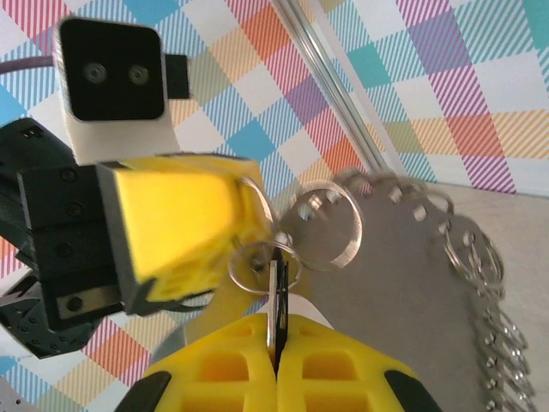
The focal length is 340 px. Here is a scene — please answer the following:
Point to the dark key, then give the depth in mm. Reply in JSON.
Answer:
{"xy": [280, 292], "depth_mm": 78}

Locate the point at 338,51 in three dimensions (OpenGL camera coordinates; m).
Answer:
(0.148, 0.338, -0.730)

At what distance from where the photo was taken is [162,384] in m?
0.060

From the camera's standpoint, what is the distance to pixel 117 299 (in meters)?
0.148

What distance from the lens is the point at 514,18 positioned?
0.425 m

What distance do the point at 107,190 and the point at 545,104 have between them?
57.6cm

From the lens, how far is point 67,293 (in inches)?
5.38

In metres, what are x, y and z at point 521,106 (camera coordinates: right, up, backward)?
(0.369, 0.149, -0.492)

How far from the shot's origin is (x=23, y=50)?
58.7cm

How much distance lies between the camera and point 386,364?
65 mm

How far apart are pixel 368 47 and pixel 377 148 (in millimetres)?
278

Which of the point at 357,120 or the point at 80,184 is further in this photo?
the point at 357,120

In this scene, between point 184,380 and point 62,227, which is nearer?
point 184,380

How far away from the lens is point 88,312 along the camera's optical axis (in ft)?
0.468

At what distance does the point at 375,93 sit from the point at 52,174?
2.340 ft

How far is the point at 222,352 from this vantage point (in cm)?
7.2

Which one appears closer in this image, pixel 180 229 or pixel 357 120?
pixel 180 229
